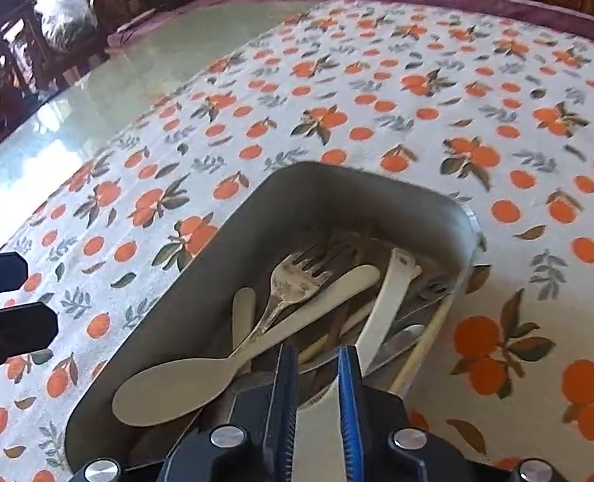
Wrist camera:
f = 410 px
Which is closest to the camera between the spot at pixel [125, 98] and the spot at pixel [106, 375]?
the spot at pixel [106, 375]

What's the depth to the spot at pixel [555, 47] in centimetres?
~40.9 cm

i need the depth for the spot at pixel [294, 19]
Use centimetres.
~60.4 cm

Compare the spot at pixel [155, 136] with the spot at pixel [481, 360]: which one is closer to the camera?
the spot at pixel [481, 360]

